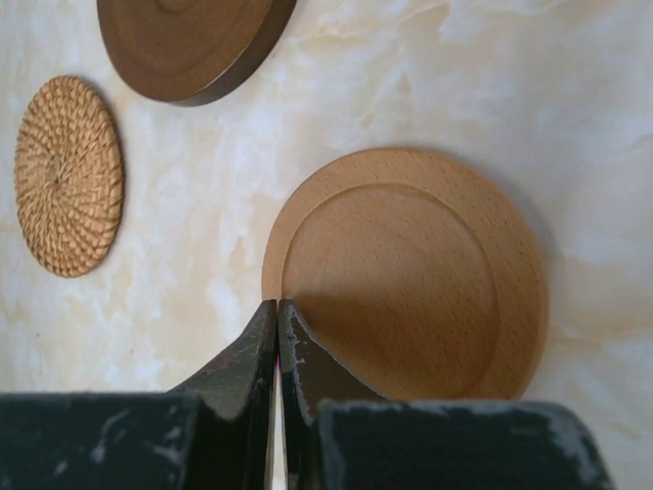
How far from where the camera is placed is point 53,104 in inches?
8.82

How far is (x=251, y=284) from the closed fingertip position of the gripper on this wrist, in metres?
0.024

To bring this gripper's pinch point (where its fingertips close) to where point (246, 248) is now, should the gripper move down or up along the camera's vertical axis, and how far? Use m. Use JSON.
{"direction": "up", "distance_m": 0.020}

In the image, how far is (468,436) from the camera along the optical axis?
3.3 centimetres

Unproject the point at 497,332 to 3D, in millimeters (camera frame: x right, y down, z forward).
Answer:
(43, 22, 115)

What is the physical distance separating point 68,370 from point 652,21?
0.290 m

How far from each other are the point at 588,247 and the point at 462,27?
0.066 m

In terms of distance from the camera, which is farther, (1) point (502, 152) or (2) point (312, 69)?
(2) point (312, 69)

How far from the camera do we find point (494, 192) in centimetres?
11.3

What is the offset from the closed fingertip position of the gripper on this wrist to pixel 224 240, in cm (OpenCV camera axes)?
(-2.4, -2.3, 2.5)

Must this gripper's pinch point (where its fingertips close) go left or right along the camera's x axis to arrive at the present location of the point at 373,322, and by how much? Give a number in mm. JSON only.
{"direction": "right", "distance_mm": 30}

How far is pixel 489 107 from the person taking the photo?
12.0 centimetres

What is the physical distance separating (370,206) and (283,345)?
5.1 centimetres

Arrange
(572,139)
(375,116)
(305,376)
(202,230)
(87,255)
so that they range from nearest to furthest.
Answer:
(305,376) → (572,139) → (375,116) → (202,230) → (87,255)

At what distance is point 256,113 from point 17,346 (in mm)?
245

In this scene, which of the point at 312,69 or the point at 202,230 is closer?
the point at 312,69

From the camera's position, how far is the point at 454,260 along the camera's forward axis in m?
0.120

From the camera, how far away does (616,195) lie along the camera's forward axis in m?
0.107

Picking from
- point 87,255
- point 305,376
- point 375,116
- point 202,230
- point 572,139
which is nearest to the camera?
point 305,376

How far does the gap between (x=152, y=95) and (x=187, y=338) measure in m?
0.103

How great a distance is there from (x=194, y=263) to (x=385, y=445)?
16.2 cm

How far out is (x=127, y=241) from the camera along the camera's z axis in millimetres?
206

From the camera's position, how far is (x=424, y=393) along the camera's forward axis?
126 millimetres

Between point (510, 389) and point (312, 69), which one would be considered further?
point (312, 69)

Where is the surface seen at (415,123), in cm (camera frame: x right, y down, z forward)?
(2.6, -3.5, 13.1)

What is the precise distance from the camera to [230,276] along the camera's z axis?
17.2 centimetres

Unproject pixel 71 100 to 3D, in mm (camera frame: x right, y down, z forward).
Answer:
(-131, -74, 216)
